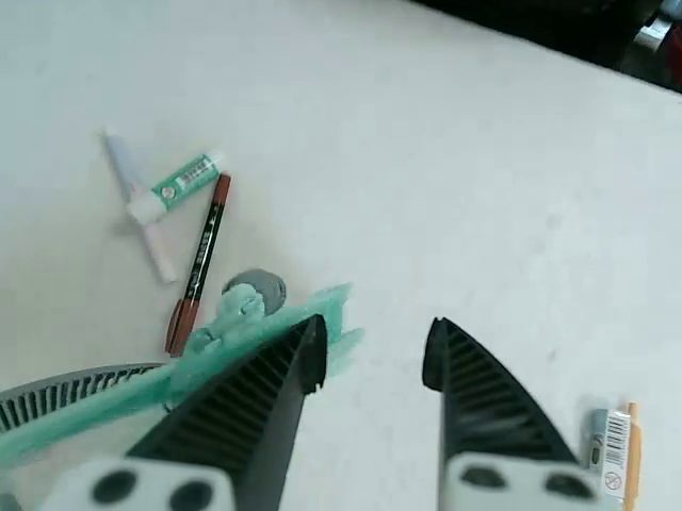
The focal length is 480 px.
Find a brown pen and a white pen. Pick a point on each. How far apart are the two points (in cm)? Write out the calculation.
Brown pen: at (204, 261), depth ≈ 34.4 cm
White pen: at (123, 163), depth ≈ 36.1 cm
Gap in the image plane ≈ 9.8 cm
Depth gap = 36.1 - 34.4 = 1.7 cm
Straight-line distance = √(gap in the image plane² + depth gap²) = √(9.8² + 1.7²) = 9.9 cm
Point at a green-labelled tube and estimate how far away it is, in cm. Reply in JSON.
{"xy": [183, 179], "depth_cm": 35.3}
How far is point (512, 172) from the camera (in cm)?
37.2
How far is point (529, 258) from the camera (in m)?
0.356
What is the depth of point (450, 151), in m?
0.375
